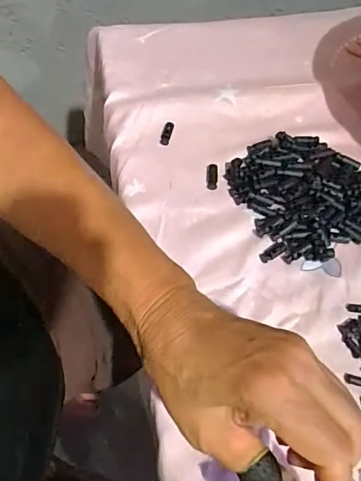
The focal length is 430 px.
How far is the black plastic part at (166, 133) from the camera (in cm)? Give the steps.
Endpoints: (170, 121), (162, 145)
True size ≈ 2.5 cm
Size in pixels = √((170 - 162)² + (145 - 121)²) = 25 px
Depth = focal length · true size / size in pixels = 430 · 2.5 / 25 = 43.0 cm
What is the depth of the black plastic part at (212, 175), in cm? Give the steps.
Endpoints: (212, 163), (212, 190)
True size ≈ 2.5 cm
Size in pixels = 190 - 163 = 27 px
Depth = focal length · true size / size in pixels = 430 · 2.5 / 27 = 39.8 cm
